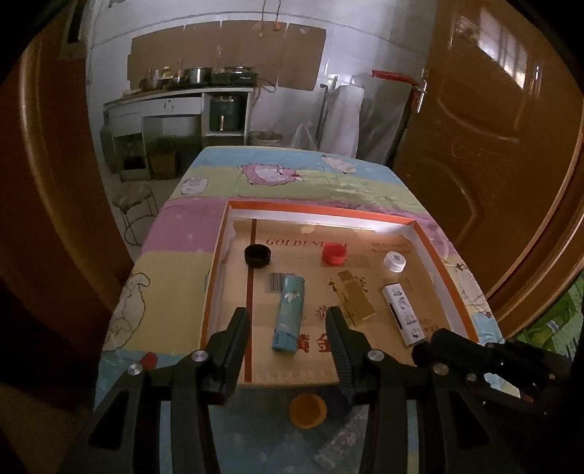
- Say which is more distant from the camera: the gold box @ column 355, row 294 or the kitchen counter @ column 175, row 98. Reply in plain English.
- The kitchen counter is more distant.
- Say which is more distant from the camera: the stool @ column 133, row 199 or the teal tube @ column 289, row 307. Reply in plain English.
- The stool is more distant.
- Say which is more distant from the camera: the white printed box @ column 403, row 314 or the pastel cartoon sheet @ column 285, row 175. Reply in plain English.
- The pastel cartoon sheet is more distant.
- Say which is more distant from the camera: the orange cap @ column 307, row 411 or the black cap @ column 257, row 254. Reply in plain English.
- The black cap is more distant.
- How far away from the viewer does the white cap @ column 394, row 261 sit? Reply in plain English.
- Roughly 27.2 centimetres.
